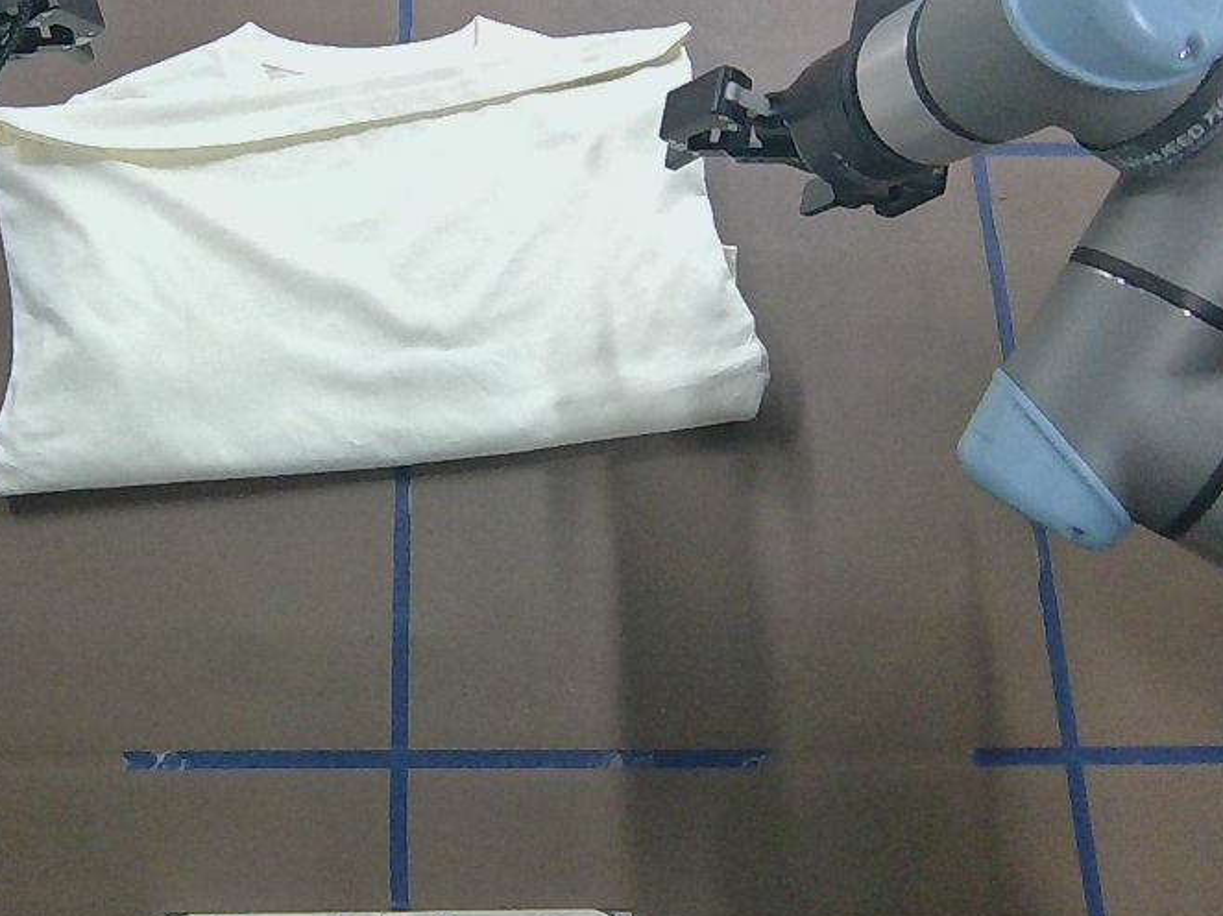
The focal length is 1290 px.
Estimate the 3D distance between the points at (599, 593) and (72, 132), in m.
0.458
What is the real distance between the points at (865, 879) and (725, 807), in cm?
8.5
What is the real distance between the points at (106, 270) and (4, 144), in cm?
12.0
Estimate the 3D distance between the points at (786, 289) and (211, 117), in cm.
40.7
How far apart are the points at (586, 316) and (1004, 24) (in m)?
0.377
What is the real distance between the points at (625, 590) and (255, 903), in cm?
27.9
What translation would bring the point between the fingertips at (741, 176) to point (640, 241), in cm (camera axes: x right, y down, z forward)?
-4.9, 3.5, 7.3
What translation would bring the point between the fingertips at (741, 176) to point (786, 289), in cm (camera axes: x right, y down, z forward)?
5.0, 6.7, 8.6
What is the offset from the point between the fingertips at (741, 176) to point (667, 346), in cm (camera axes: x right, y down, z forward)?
-3.5, 10.4, 5.0
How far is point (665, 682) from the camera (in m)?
0.773
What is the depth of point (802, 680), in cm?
77.5
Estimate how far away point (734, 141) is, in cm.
70.4
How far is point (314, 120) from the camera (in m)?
0.889
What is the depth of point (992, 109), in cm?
53.8
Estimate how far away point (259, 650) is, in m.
0.780
